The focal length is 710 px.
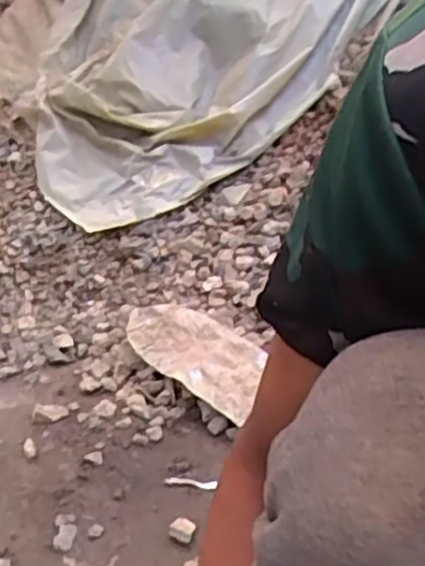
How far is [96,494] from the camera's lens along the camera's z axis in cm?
80.6

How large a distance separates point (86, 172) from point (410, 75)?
101.9 cm

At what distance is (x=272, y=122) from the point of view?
4.033 feet

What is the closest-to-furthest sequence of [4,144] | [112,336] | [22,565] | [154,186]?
1. [22,565]
2. [112,336]
3. [154,186]
4. [4,144]

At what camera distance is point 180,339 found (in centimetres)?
99.0

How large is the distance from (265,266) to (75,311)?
30.8 cm

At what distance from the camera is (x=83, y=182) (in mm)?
1205

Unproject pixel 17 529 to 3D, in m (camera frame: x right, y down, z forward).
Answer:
(-0.214, 0.270, 0.747)

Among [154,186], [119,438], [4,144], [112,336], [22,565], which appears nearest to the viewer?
[22,565]

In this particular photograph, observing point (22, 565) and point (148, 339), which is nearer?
point (22, 565)

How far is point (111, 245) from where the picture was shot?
1.164m

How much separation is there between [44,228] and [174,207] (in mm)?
220

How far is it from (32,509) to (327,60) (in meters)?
0.887

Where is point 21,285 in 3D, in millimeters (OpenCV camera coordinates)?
(-316, 5, 1157)

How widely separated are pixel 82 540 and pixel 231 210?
24.19 inches

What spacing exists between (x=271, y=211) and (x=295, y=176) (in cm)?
7.3

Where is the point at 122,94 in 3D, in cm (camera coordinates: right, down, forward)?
(-15.9, -32.6, 126.4)

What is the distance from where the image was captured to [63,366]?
3.427 ft

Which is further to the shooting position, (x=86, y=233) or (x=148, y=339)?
(x=86, y=233)

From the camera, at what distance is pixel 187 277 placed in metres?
1.092

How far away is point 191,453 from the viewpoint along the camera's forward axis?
2.857 ft

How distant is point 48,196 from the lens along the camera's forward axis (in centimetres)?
118.8
